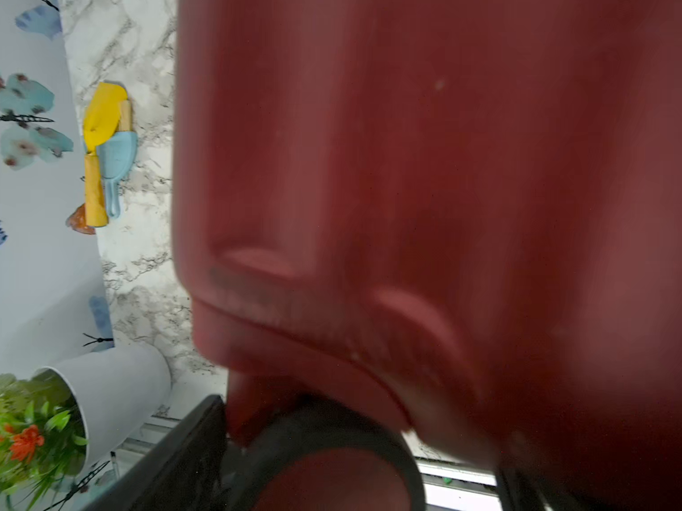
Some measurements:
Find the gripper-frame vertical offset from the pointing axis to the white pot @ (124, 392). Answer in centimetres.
23.7 centimeters down
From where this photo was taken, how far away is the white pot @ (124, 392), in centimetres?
approx. 37.5 centimeters
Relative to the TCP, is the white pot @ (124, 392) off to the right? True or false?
false
